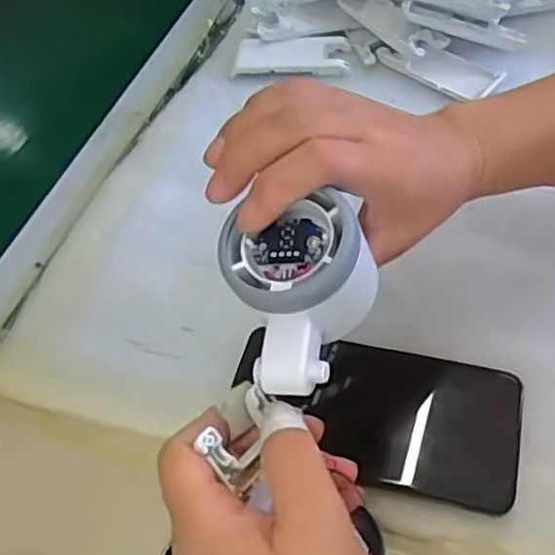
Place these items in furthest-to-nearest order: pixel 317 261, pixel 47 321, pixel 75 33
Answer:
pixel 75 33 → pixel 47 321 → pixel 317 261

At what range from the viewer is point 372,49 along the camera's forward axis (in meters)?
0.54

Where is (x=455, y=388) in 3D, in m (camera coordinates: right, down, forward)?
(0.102, 0.063, 0.379)

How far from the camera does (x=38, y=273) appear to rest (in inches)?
19.54

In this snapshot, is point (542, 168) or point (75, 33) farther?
point (75, 33)

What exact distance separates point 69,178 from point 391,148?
340 mm

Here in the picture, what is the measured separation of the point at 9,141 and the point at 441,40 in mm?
438

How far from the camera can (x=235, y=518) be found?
0.24 m

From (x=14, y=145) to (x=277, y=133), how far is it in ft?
1.62

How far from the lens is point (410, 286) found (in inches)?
16.55

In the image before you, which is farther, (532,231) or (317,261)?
(532,231)

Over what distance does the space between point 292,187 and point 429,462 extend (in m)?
0.18

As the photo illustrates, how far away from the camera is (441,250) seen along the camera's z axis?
430 mm

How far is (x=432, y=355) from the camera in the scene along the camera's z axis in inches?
15.65

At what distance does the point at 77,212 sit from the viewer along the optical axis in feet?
1.72

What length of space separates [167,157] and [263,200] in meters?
0.28

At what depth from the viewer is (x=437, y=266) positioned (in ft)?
1.40

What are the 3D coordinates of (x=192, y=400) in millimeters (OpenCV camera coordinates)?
(-51, 74, 417)

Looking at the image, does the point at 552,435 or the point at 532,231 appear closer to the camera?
the point at 552,435

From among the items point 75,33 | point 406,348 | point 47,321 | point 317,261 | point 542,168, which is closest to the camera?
point 317,261

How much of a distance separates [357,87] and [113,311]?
26.7 centimetres

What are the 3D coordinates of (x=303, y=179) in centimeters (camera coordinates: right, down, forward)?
(1.1, -3.9, 26.2)

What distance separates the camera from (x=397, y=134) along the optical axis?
0.29 m
